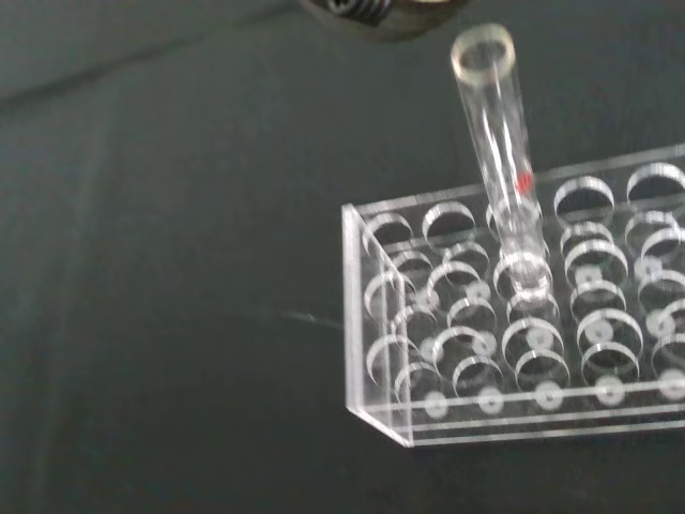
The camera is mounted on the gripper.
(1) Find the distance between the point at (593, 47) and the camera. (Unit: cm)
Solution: 33.4 cm or so.
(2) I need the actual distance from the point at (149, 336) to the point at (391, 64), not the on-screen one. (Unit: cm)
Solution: Best guess: 20.5 cm.
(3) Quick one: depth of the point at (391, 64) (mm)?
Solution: Roughly 376 mm.
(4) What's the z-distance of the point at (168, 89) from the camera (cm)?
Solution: 43.3 cm from the camera.
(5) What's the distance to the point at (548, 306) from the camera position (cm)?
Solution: The camera is 28.4 cm from the point at (548, 306).
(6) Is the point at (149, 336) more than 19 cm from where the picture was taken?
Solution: Yes
